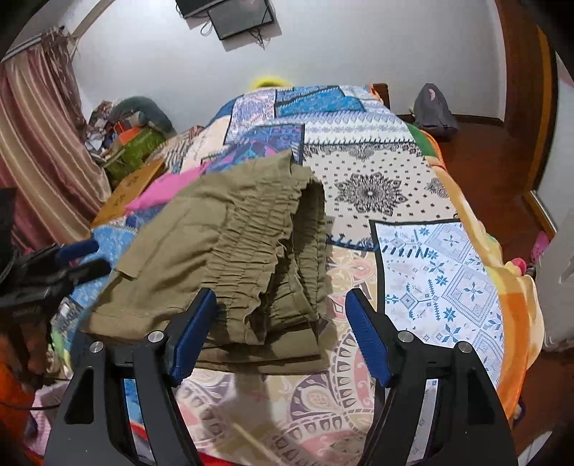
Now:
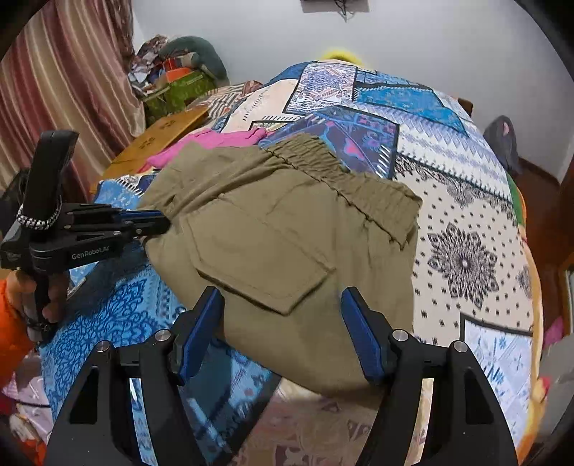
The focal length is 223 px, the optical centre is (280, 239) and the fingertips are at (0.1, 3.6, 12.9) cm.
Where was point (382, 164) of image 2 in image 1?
[294, 155]
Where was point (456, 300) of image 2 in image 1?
[364, 213]
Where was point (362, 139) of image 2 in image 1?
[276, 143]
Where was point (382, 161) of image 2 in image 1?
[293, 153]
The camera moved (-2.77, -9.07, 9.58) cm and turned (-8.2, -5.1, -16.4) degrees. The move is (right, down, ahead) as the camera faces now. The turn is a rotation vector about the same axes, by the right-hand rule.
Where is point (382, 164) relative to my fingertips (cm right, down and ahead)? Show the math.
In image 1: (294, 155)
Lens distortion: too large to triangulate
Estimated depth ≈ 26.2 cm
Right of the camera ≈ 13.7 cm
Down from the camera ≈ -10.0 cm
Offset = (right, down, depth) − fingertips = (13.7, -10.0, 26.2) − (0.1, 3.6, 12.9) = (13.6, -13.6, 13.3) cm
If I closed now, would that point be between the fingertips? no
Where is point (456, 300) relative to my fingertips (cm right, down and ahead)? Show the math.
In image 1: (364, 213)
Lens distortion: too large to triangulate
Estimated depth ≈ 15.3 cm
Right of the camera ≈ 16.5 cm
Down from the camera ≈ 5.7 cm
Offset = (right, down, depth) − fingertips = (16.5, 5.7, 15.3) − (0.1, 3.6, 12.9) = (16.4, 2.1, 2.4) cm
If I closed now, would that point be between the fingertips? no
